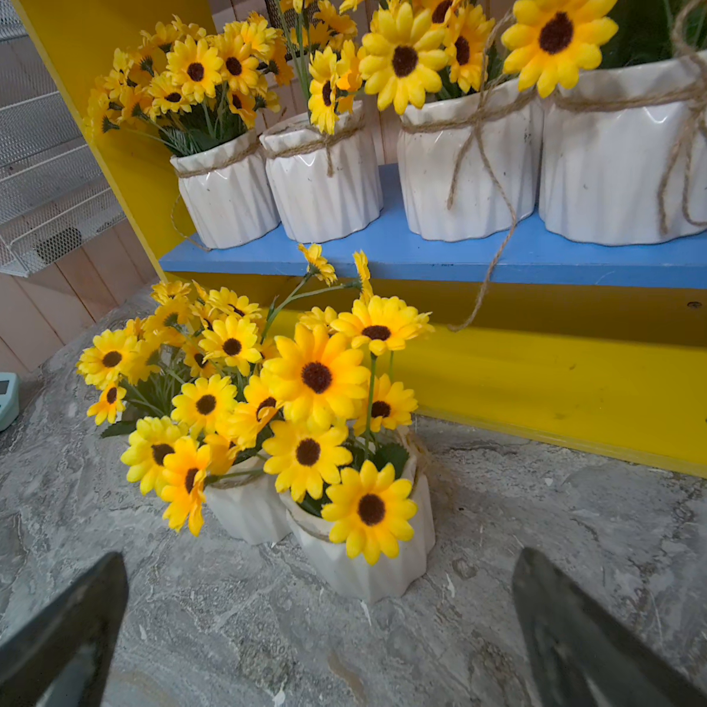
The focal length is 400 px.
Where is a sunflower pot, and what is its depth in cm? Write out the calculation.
Position in the image: (328, 204)
Edges: (271, 187), (377, 163)
Size in pixels = √((377 - 271)² + (187 - 163)²) = 109 px
Real size ≈ 8.7 cm
Distance from the camera = focal length × real size / size in pixels = 400 × 8.7 / 109 = 31.9 cm
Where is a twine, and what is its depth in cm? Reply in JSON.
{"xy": [697, 94], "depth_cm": 16.9}
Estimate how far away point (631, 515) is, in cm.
25.3
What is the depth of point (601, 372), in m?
0.325
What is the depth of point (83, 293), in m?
0.740
